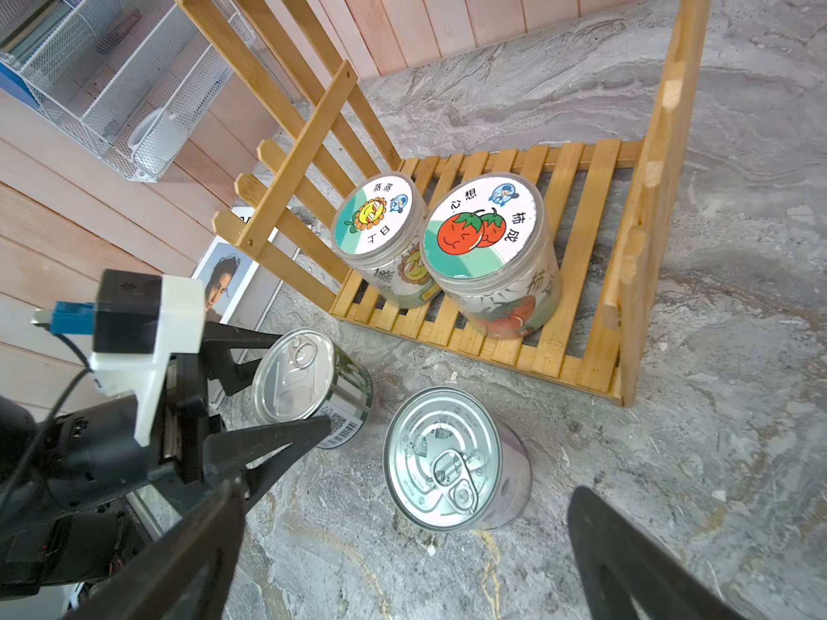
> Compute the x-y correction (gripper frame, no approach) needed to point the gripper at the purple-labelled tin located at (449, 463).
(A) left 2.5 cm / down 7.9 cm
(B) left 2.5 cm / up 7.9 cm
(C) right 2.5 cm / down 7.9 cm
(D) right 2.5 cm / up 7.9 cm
(C)
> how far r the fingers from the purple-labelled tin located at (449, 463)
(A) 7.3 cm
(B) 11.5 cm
(B)
